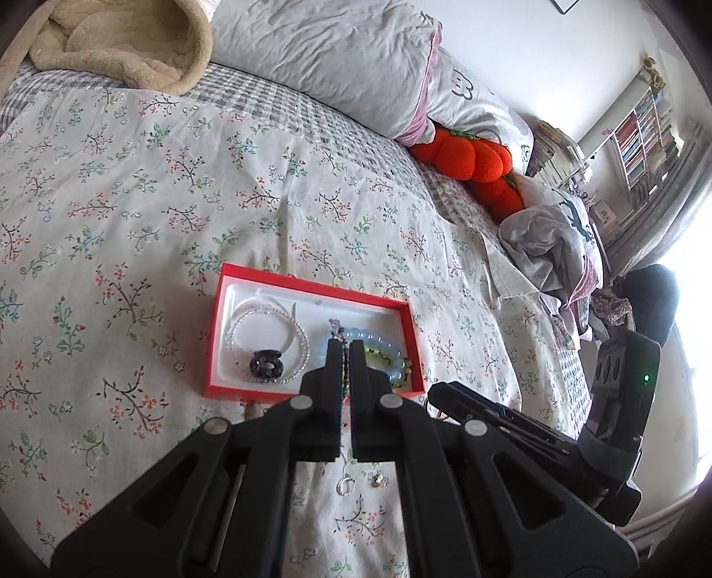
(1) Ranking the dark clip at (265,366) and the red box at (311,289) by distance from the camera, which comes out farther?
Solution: The red box.
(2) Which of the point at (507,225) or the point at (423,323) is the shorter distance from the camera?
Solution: The point at (423,323).
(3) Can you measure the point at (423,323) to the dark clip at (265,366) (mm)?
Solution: Approximately 231mm.
